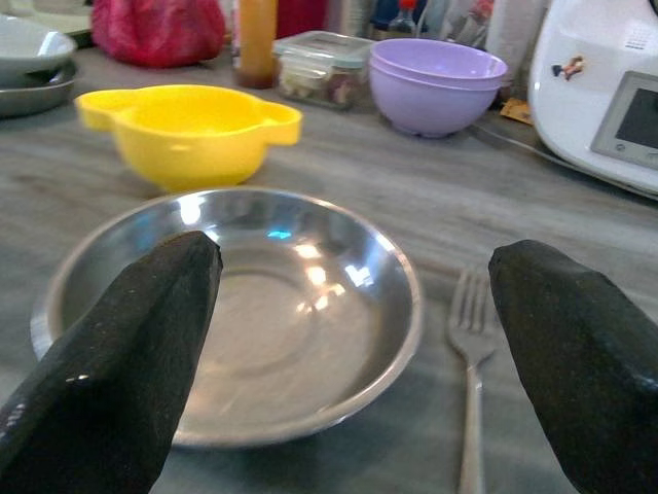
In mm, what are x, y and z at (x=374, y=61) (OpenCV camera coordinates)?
(45, -183, 427)

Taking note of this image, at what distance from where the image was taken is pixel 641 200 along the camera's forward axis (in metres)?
0.39

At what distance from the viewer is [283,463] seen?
0.15 metres

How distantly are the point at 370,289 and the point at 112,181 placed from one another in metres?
0.21

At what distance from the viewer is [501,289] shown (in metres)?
0.10

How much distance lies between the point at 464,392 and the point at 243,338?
10.4cm

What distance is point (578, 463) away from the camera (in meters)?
0.07

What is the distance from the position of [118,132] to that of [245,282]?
13.0 centimetres

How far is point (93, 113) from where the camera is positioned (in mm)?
262

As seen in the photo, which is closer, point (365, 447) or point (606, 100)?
point (365, 447)

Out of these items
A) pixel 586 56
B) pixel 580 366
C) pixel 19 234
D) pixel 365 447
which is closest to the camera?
pixel 580 366

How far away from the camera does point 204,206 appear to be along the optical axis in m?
0.23

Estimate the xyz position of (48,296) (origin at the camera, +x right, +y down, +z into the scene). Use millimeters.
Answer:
(-109, 22, 161)

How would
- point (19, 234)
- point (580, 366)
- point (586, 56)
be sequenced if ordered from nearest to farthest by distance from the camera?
point (580, 366) → point (19, 234) → point (586, 56)

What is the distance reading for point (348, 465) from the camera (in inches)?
6.07

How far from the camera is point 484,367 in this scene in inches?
7.82

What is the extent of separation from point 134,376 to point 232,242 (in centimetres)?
18.1

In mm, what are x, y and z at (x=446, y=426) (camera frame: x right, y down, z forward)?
(48, 77, 172)

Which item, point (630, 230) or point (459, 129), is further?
point (459, 129)

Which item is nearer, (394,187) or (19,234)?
(19,234)

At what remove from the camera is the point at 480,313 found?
229mm

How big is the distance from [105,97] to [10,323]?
161 mm
